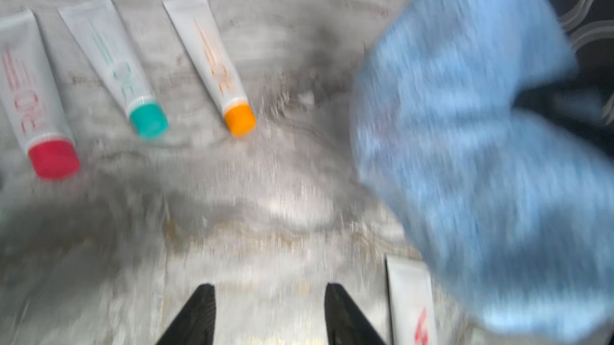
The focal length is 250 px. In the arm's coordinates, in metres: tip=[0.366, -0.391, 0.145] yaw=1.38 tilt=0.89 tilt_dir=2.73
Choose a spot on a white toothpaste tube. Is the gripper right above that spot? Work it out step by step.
White toothpaste tube: pixel (191, 15)
Going straight down, the gripper lands at: (233, 286)
Error right in the picture ≈ -0.065 m
Error up in the picture ≈ 0.270 m
Picture right, in the arm's axes = (cos(yaw), sin(yaw)) = (cos(1.38), sin(1.38)) = (0.190, 0.982)
Picture up, in the arm's axes = (-sin(yaw), cos(yaw)) = (-0.982, 0.190)
Move = error right × picture right + error up × picture up = -0.065 × (0.190, 0.982) + 0.270 × (-0.982, 0.190) = (-0.277, -0.013) m
New position = tip + move = (0.366, -0.391) + (-0.277, -0.013) = (0.089, -0.404) m
Distance to move = √((-0.277)² + (-0.013)²) = 0.277 m
Lined up (within 0.02 m)? 0.277 ≥ 0.02, so no
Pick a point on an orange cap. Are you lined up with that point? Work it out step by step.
Orange cap: pixel (241, 122)
Going straight down, the gripper lands at: (233, 286)
Error right in the picture ≈ -0.004 m
Error up in the picture ≈ 0.132 m
Picture right, in the arm's axes = (cos(yaw), sin(yaw)) = (cos(1.38), sin(1.38)) = (0.190, 0.982)
Picture up, in the arm's axes = (-sin(yaw), cos(yaw)) = (-0.982, 0.190)
Move = error right × picture right + error up × picture up = -0.004 × (0.190, 0.982) + 0.132 × (-0.982, 0.190) = (-0.130, 0.021) m
New position = tip + move = (0.366, -0.391) + (-0.130, 0.021) = (0.236, -0.370) m
Distance to move = √((-0.130)² + 0.021²) = 0.132 m
Lined up (within 0.02 m)? 0.132 ≥ 0.02, so no
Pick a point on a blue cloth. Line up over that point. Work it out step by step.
Blue cloth: pixel (512, 203)
Going straight down, the gripper lands at: (233, 286)
Error right in the picture ≈ 0.138 m
Error up in the picture ≈ 0.043 m
Picture right, in the arm's axes = (cos(yaw), sin(yaw)) = (cos(1.38), sin(1.38)) = (0.190, 0.982)
Picture up, in the arm's axes = (-sin(yaw), cos(yaw)) = (-0.982, 0.190)
Move = error right × picture right + error up × picture up = 0.138 × (0.190, 0.982) + 0.043 × (-0.982, 0.190) = (-0.016, 0.144) m
New position = tip + move = (0.366, -0.391) + (-0.016, 0.144) = (0.350, -0.247) m
Distance to move = √((-0.016)² + 0.144²) = 0.145 m
Lined up before moving (within 0.02 m)? 0.145 ≥ 0.02, so no
